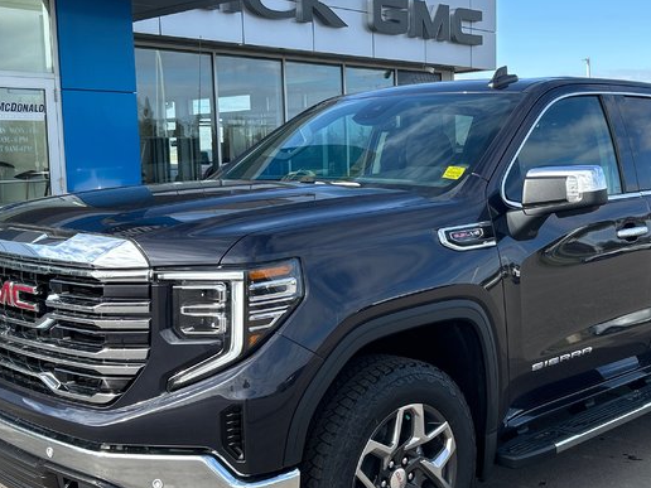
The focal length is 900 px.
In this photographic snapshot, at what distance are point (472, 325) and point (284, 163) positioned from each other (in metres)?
1.55

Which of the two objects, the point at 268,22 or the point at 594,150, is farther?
the point at 268,22

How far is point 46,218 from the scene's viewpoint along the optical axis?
3345mm

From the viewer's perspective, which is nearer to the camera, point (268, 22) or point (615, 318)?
point (615, 318)

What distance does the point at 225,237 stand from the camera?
9.45ft

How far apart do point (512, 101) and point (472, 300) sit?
1.11 m

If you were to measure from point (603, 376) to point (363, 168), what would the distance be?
149cm

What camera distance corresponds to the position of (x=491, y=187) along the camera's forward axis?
366 cm

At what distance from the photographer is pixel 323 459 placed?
296 centimetres

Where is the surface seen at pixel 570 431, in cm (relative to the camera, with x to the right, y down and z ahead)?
(104, 80, 376)

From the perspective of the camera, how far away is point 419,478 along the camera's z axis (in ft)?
10.8

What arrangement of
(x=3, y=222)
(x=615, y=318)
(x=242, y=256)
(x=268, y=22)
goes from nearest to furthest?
(x=242, y=256), (x=3, y=222), (x=615, y=318), (x=268, y=22)

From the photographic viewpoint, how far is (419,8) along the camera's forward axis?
16.8 m

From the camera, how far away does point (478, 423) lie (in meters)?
3.58

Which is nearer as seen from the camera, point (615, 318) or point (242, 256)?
point (242, 256)

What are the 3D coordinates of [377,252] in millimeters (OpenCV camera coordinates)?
(183, 31, 3139)

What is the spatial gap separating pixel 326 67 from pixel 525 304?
13114 mm

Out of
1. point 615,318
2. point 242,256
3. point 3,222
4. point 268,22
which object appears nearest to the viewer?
point 242,256

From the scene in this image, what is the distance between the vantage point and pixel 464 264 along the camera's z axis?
3399 mm

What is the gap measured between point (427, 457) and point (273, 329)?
912 millimetres

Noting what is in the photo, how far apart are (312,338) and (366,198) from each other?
792mm

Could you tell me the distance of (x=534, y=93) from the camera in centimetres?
405

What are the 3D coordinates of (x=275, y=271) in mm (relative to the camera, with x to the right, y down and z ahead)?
(-156, 88, 2871)
